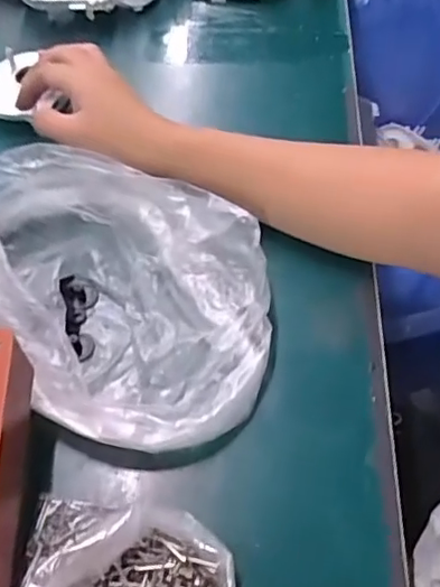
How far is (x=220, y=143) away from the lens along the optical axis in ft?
1.46

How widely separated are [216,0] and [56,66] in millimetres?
204

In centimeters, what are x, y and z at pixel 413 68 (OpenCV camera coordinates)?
(27.7, -31.9, 91.7)

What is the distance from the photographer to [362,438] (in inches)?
14.92

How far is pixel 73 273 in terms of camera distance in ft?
1.44

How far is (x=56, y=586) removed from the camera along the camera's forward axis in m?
0.31

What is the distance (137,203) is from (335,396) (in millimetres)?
181

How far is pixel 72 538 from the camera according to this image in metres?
0.33

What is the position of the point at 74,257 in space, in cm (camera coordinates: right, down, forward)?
(-9.5, -2.4, 43.9)

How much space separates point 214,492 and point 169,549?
0.130ft

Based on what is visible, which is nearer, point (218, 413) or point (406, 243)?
point (218, 413)

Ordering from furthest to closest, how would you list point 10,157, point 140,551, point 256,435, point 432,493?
1. point 432,493
2. point 10,157
3. point 256,435
4. point 140,551

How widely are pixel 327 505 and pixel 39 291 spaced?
21.2cm

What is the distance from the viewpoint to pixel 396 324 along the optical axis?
0.76 metres

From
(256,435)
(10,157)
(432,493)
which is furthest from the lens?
(432,493)

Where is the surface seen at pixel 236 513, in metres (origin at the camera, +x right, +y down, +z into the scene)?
(0.010, 0.120, 0.354)

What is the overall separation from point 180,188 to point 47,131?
11.3cm

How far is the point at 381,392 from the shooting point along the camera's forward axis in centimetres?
39.3

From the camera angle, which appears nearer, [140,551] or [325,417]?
[140,551]

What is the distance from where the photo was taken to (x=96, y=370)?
407 millimetres

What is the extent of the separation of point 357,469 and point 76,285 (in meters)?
0.21

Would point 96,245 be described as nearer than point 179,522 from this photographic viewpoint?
No

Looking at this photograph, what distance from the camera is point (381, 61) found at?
91.1cm
